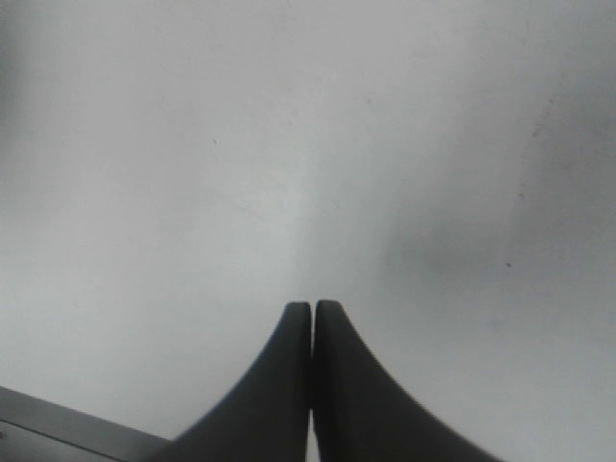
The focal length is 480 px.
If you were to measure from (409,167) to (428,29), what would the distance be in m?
0.048

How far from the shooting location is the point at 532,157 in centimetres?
16.5

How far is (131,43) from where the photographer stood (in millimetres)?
192

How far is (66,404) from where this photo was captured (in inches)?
8.68

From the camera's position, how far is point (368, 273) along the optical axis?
0.182 metres

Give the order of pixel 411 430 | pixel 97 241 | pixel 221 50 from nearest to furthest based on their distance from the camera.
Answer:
pixel 411 430
pixel 221 50
pixel 97 241

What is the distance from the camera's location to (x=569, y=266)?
16.7 centimetres

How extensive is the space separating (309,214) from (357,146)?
0.103 ft

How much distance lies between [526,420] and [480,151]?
100 mm

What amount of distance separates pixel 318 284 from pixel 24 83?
0.149 metres

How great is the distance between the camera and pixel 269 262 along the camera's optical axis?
19.0 centimetres

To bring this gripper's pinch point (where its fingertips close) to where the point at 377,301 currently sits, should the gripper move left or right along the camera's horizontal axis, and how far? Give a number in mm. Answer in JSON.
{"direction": "right", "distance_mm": 26}

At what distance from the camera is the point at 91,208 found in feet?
0.672

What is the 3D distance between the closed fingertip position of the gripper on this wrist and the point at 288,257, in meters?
0.070

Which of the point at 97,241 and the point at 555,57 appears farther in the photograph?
the point at 97,241

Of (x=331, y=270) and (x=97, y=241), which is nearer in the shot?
(x=331, y=270)

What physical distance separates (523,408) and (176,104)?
0.174 meters

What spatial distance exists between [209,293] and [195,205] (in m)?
0.037

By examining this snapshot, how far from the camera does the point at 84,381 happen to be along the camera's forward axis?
8.54 inches

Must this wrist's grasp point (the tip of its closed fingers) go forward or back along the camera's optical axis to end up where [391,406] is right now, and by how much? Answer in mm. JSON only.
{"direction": "back", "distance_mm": 46}

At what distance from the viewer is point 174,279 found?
0.201 metres

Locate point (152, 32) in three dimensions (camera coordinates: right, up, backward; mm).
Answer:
(-61, 70, -189)

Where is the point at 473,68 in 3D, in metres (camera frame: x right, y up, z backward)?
(0.056, 0.049, -0.165)

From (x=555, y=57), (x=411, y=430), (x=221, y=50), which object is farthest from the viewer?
(x=221, y=50)

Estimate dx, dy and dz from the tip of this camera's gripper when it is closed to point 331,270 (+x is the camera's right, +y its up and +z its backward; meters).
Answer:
(0.009, 0.008, -0.065)

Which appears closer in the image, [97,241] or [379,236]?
[379,236]

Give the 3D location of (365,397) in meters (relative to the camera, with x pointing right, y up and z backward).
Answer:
(0.009, -0.030, -0.077)
